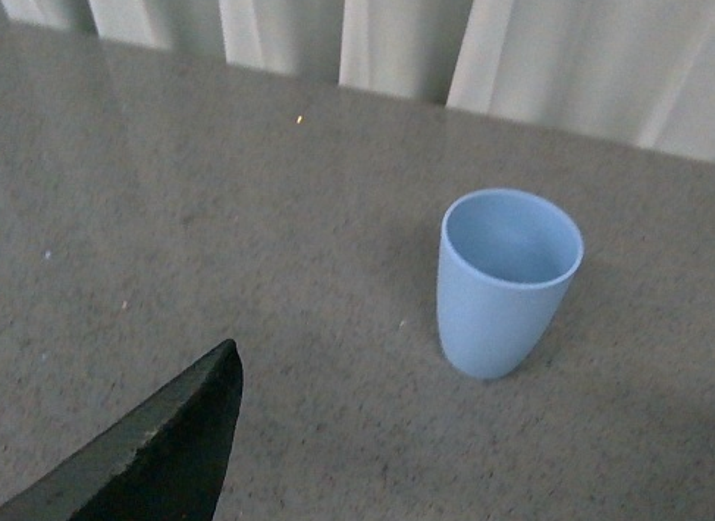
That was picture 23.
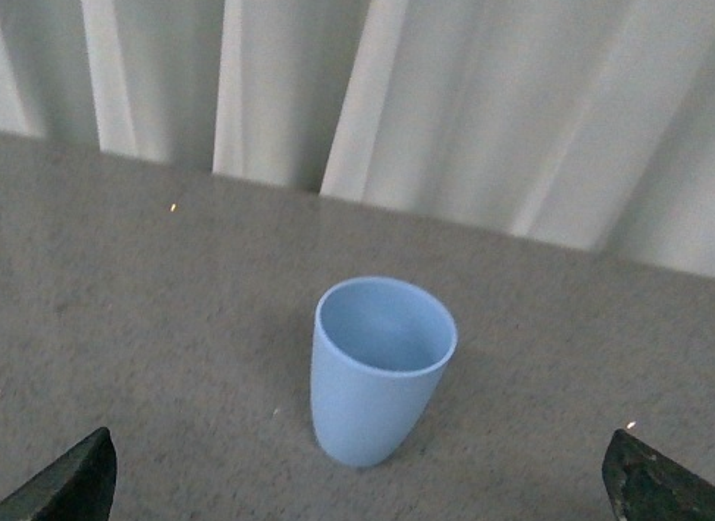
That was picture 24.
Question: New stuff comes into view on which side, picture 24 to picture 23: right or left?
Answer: left

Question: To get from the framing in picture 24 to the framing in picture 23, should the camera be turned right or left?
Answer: left

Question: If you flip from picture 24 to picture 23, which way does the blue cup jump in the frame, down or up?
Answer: up

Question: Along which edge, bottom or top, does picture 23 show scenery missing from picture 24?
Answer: bottom

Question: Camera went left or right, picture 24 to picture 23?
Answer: left

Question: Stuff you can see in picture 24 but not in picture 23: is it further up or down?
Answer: up

